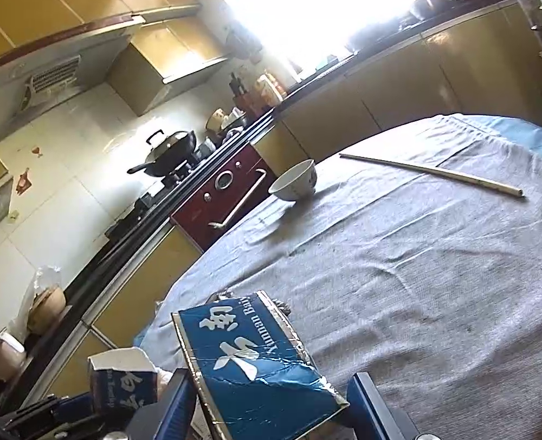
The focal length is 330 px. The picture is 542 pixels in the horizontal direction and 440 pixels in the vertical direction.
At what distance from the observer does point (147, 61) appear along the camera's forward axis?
1.546 meters

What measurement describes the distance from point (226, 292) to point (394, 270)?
1.099ft

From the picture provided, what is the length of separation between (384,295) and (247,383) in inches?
9.98

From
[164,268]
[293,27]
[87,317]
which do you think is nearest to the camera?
[87,317]

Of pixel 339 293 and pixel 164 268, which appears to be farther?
pixel 164 268

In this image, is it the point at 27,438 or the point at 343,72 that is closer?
the point at 27,438

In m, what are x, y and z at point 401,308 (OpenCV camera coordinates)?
(0.122, 0.078, 0.285)

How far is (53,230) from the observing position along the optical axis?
1.216 metres

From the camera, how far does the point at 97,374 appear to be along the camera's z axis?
168 millimetres

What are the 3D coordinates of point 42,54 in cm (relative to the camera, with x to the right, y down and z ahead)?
(-83.7, -68.7, 93.2)

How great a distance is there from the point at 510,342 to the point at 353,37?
5.343ft

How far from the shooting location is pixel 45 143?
130.6 centimetres

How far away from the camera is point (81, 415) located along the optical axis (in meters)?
0.188

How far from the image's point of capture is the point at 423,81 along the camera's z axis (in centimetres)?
131.9

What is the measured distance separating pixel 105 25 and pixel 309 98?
3.435 feet

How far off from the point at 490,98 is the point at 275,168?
1.063m

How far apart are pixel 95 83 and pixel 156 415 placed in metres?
2.002

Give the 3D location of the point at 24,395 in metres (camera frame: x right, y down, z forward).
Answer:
(-0.562, 0.359, 0.516)

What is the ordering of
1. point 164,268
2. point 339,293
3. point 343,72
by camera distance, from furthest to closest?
point 343,72
point 164,268
point 339,293

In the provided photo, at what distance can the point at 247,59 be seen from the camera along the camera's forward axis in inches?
83.88

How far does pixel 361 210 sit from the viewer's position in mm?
501

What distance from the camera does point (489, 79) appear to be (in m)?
1.157

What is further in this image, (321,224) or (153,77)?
(153,77)
